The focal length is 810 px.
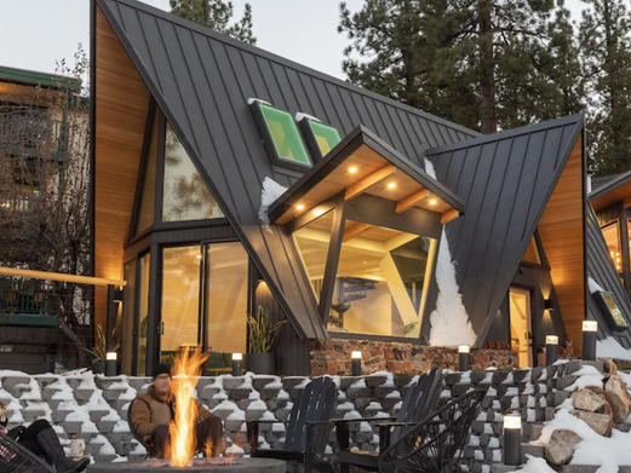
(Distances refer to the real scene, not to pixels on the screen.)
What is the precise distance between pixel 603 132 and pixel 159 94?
2045 centimetres

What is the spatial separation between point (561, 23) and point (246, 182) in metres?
16.1

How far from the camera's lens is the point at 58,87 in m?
18.1

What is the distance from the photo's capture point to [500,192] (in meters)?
11.3

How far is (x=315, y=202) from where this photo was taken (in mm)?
9648

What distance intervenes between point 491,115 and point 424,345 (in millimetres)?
13982

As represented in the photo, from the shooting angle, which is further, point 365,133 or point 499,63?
point 499,63

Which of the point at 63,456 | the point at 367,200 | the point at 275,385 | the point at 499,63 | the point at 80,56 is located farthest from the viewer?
the point at 499,63

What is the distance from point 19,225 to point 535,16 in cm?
1530

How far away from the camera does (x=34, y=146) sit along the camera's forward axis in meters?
16.6

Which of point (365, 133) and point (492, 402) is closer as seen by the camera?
point (492, 402)

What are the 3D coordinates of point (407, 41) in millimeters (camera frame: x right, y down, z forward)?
(2806, -5939, 24449)

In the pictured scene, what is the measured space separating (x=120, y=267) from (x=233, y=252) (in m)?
2.41

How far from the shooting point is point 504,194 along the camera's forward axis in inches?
442

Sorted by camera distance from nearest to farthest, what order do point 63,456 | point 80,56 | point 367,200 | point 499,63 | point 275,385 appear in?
point 63,456 → point 275,385 → point 367,200 → point 80,56 → point 499,63

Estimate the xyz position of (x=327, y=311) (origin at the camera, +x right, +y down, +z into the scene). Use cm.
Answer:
(14, 87, 934)

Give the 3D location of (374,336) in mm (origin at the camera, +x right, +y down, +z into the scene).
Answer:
(724, 1225, 9774)

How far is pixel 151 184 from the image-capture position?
1144cm

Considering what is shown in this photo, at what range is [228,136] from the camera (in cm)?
1042

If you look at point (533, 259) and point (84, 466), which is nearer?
point (84, 466)

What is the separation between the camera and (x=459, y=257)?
11.0m

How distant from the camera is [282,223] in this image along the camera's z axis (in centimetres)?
992

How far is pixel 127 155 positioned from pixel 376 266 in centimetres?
401
